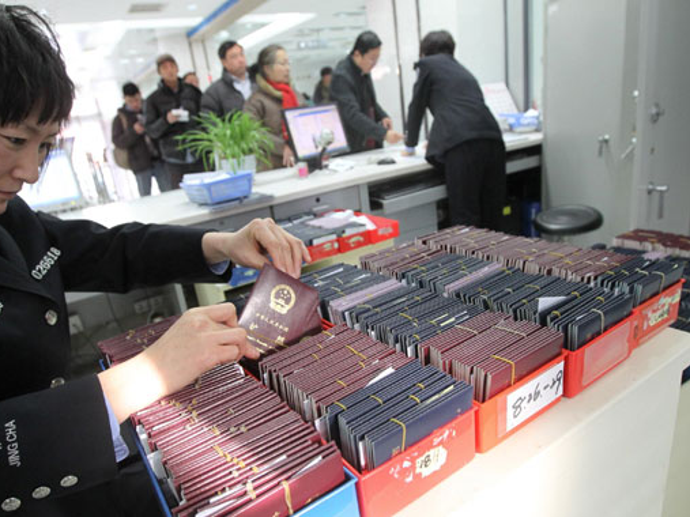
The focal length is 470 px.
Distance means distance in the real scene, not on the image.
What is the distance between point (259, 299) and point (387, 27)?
482 centimetres

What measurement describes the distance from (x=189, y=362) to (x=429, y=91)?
107 inches

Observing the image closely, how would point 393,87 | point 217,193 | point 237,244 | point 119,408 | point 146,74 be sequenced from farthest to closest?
point 146,74, point 393,87, point 217,193, point 237,244, point 119,408

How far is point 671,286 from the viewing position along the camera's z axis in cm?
104

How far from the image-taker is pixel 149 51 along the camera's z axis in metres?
8.09

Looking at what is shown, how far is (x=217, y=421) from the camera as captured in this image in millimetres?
725

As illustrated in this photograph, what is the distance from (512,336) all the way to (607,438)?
27 cm

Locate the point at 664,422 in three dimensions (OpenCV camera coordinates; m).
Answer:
(0.68, 0.35, 1.03)

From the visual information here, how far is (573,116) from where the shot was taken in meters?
3.16

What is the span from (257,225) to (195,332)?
38cm

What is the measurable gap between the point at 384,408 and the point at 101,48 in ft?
29.6

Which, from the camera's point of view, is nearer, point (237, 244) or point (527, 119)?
point (237, 244)

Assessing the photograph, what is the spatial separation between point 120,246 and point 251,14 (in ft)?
23.3

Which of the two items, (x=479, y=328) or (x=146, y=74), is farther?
(x=146, y=74)

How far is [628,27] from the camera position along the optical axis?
8.96 ft

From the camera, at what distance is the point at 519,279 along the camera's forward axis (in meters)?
1.05

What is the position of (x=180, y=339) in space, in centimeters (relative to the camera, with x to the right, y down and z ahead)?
(-26, 13, 72)

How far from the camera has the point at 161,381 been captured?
70cm

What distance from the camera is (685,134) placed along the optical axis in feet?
8.62

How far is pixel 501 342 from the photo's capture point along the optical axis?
0.84 metres

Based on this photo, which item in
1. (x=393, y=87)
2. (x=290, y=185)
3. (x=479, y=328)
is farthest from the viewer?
(x=393, y=87)

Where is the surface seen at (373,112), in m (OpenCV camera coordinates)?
(0.24, -1.22, 3.94)

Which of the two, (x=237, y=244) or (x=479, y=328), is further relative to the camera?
(x=237, y=244)
